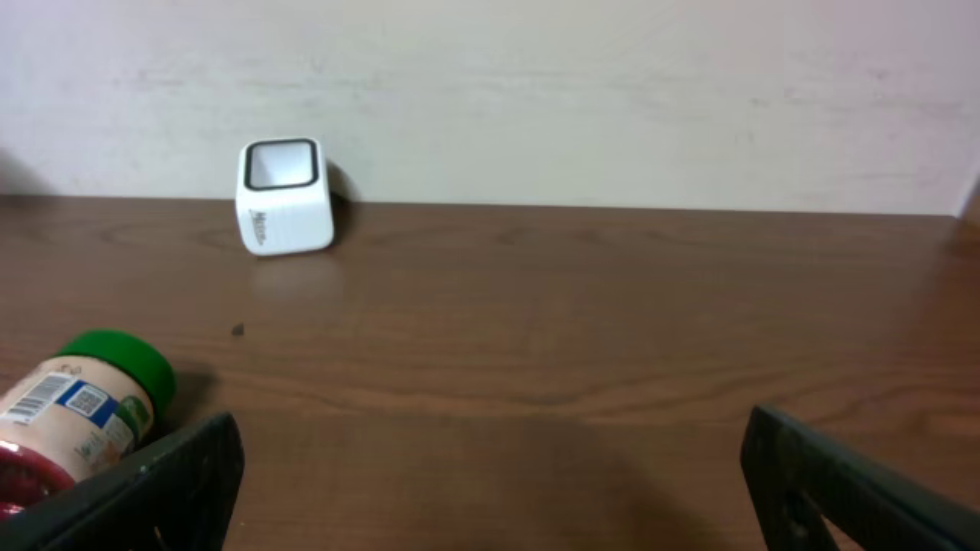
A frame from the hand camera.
- If we only count the gripper's forward direction, how far is the jar from the fingertips?
- 120 mm
- how much left or right till im lined up with the jar
- Left: 199 mm
